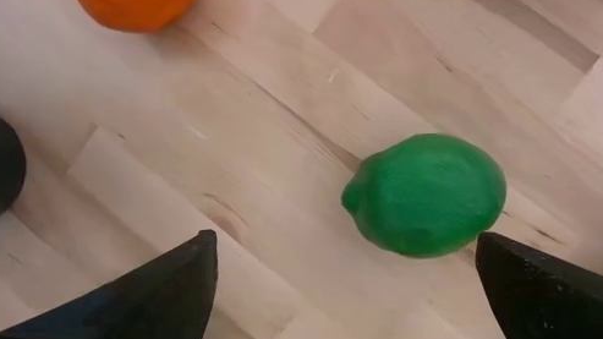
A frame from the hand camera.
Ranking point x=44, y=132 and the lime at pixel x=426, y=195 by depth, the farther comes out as point x=44, y=132.
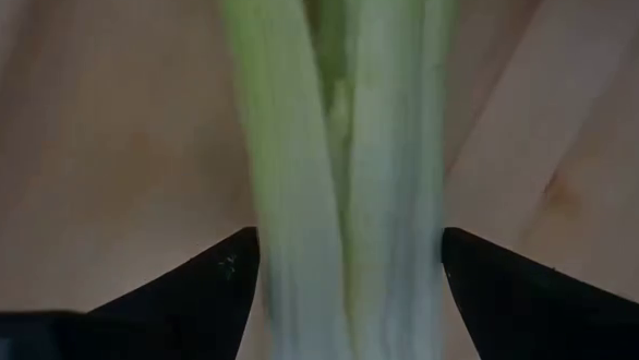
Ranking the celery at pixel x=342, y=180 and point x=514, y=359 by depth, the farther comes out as the celery at pixel x=342, y=180.
